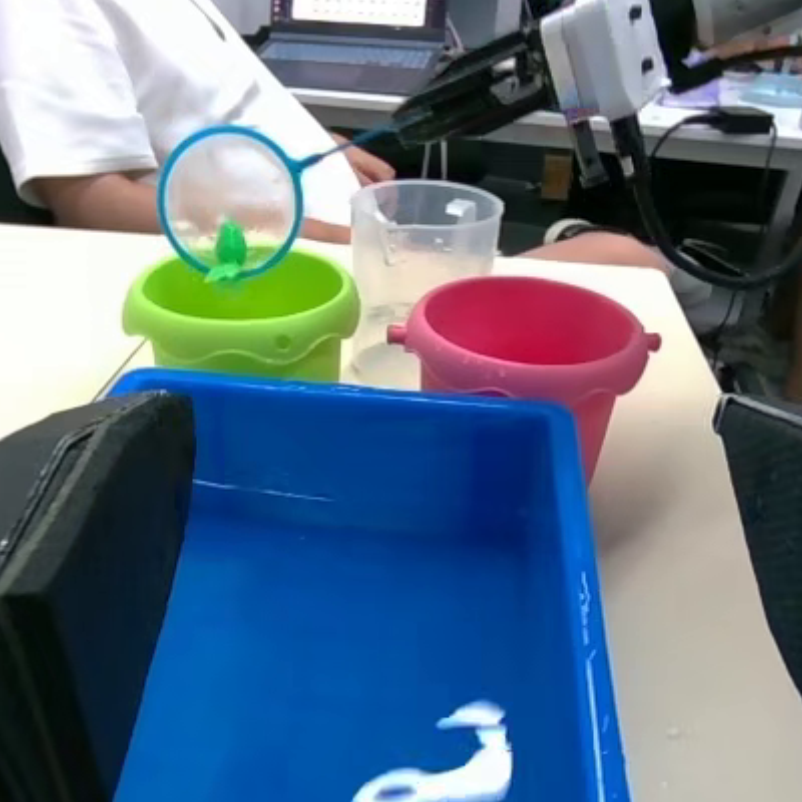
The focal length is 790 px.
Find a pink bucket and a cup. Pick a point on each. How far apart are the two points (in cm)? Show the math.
Pink bucket: pixel (534, 339), depth ≈ 38.2 cm
Cup: pixel (424, 235), depth ≈ 37.4 cm
Gap in the image plane ≈ 7.2 cm
Depth gap = 38.2 − 37.4 = 0.8 cm
Straight-line distance = √(gap in the image plane² + depth gap²) = √(7.2² + 0.8²) = 7.2 cm
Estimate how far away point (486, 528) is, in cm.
33.6
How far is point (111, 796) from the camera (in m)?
0.071
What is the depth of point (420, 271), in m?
0.395
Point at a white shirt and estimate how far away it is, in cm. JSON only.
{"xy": [89, 75], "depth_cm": 81.4}
